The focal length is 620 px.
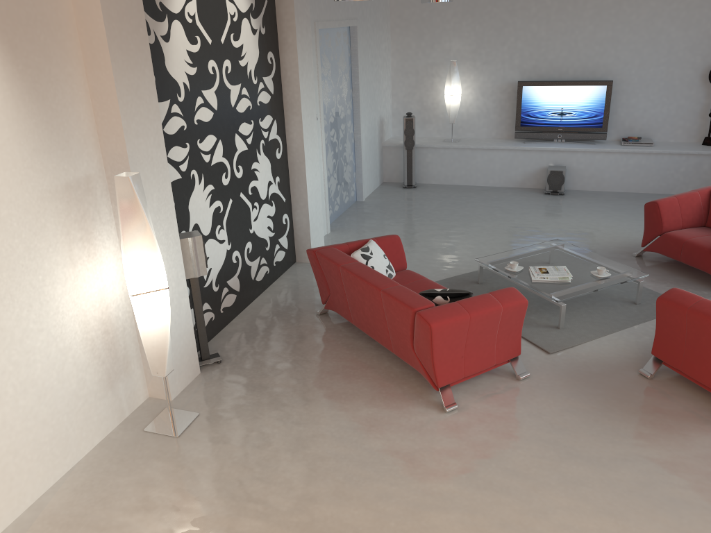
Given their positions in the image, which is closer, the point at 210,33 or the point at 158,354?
the point at 158,354

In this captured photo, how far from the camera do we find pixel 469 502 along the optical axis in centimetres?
351

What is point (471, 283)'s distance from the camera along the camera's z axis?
6.31 meters

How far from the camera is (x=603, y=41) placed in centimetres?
908

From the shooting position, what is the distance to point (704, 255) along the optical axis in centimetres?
596

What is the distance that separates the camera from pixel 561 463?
379 centimetres

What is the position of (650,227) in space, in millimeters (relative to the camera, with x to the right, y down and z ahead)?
(3125, -409, 6529)

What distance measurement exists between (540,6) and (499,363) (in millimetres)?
6674

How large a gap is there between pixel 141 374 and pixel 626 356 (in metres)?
3.75

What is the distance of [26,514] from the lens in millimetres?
3563

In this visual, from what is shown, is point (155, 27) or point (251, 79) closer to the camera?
point (155, 27)

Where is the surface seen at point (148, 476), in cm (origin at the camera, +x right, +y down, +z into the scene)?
(-129, 130, 382)

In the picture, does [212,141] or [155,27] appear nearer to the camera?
[155,27]

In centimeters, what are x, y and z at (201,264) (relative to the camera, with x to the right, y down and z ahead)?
(-118, -2, 471)

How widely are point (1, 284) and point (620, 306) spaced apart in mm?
4980

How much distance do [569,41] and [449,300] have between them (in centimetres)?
646

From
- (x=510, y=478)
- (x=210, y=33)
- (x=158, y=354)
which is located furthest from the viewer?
(x=210, y=33)

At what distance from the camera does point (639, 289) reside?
5671 millimetres

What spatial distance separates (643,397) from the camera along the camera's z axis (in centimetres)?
439

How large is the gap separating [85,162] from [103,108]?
0.35 meters

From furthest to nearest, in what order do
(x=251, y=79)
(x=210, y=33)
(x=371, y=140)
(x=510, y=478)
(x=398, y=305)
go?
(x=371, y=140) → (x=251, y=79) → (x=210, y=33) → (x=398, y=305) → (x=510, y=478)

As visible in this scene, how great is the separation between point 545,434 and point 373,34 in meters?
6.90

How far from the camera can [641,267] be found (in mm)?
6548
